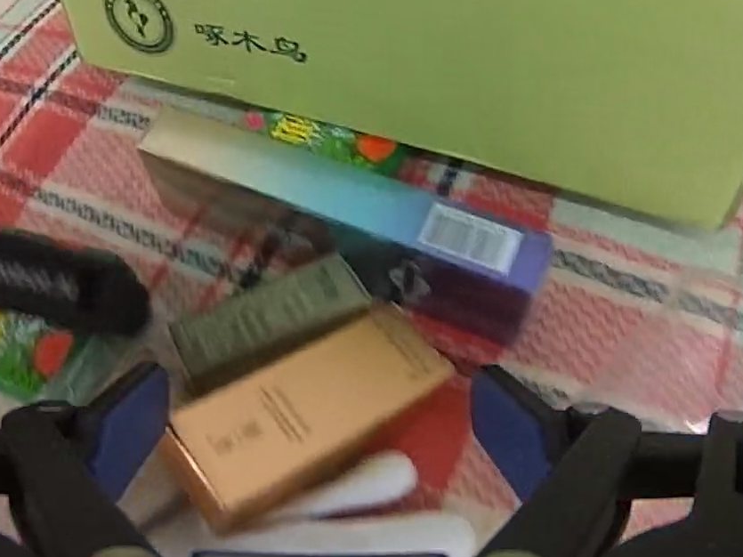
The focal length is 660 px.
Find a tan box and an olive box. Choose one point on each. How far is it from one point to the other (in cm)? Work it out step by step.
Tan box: pixel (306, 421), depth ~ 17.0 cm
Olive box: pixel (270, 317), depth ~ 20.1 cm
Gap in the image plane ~ 2.6 cm
Depth gap = 20.1 - 17.0 = 3.1 cm
Total distance = sqrt(gap in the image plane**2 + depth gap**2) = sqrt(2.6**2 + 3.1**2) = 4.0 cm
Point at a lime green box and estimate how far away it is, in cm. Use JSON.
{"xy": [448, 65], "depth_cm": 20.3}
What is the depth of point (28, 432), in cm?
8.2
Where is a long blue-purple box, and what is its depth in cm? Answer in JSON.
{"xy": [369, 207], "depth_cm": 20.5}
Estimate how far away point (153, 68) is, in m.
0.266
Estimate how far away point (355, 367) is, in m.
0.185
